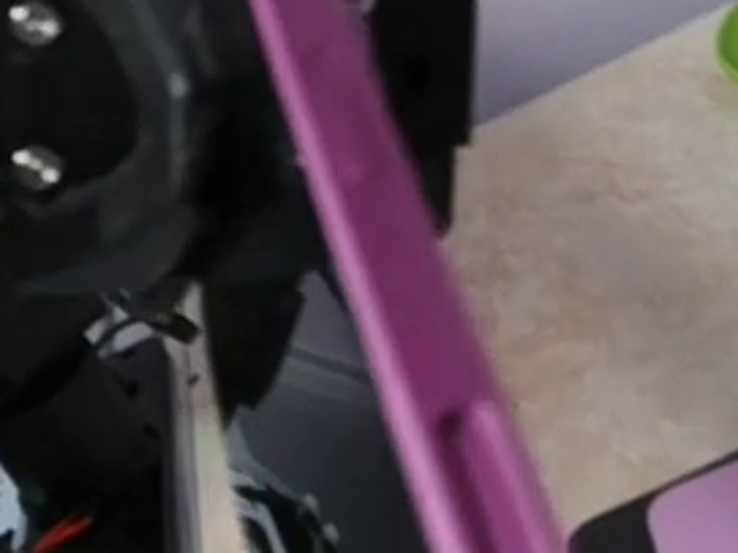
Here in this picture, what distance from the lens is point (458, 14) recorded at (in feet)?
0.767

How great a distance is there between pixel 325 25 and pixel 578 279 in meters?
0.485

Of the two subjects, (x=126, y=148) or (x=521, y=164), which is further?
(x=521, y=164)

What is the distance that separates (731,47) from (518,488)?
62.2cm

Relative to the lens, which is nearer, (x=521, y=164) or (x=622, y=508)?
(x=622, y=508)

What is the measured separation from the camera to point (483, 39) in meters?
0.778

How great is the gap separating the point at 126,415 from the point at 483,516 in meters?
0.531

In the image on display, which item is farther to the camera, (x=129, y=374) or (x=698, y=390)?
(x=129, y=374)

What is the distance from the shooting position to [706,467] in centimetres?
44.6

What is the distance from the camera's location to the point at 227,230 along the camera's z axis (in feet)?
0.501

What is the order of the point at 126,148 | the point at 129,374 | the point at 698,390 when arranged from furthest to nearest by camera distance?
the point at 129,374
the point at 698,390
the point at 126,148

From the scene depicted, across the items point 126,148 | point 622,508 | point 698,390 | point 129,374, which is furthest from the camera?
point 129,374

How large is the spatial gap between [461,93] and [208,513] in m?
0.366

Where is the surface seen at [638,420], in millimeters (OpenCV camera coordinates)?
(98, 52, 500)

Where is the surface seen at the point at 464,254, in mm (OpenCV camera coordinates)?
(44, -10, 646)

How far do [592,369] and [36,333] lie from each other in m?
0.216

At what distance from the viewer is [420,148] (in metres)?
0.236

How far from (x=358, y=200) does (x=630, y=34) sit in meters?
0.726

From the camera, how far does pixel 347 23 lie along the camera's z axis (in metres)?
0.115

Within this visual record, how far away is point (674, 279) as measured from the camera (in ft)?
1.835

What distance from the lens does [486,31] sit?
0.775 metres

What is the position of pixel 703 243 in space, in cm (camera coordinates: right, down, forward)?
(13.9, -1.3, 56.9)

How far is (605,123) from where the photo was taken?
0.689 m
